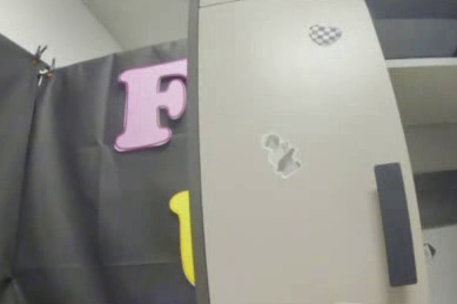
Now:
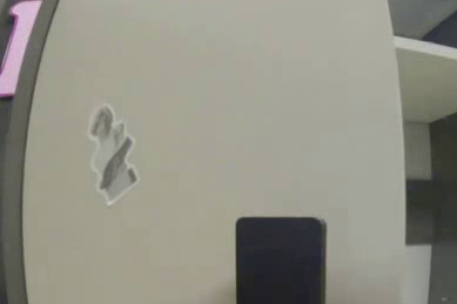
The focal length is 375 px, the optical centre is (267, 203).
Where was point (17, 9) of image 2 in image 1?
[125, 77]
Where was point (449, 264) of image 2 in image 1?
out of view
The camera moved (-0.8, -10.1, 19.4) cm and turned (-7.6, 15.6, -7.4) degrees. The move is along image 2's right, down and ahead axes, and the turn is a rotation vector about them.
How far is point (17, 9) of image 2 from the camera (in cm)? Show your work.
In image 1: (125, 77)
Lens distortion: too large to triangulate
Depth ~ 76.3 cm
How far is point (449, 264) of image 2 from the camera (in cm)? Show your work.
In image 1: out of view, so can't triangulate
Depth ~ 57.6 cm
